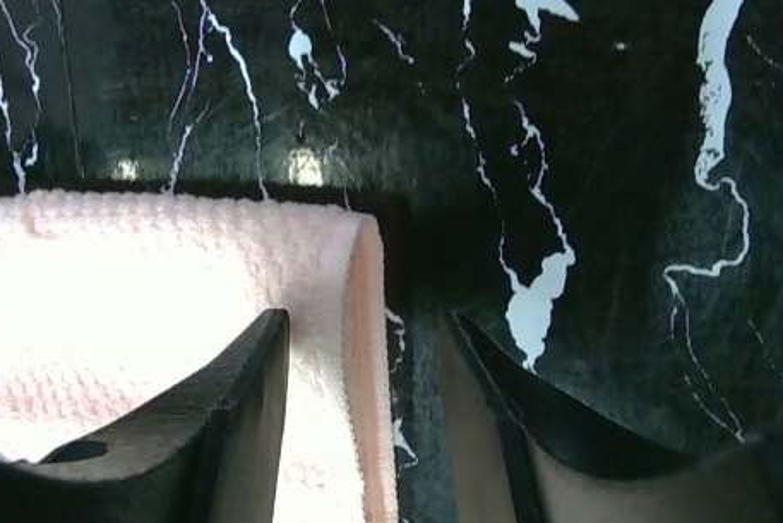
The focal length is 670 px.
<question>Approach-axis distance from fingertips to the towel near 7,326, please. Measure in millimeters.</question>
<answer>23</answer>
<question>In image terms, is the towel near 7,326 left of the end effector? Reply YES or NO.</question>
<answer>YES.</answer>
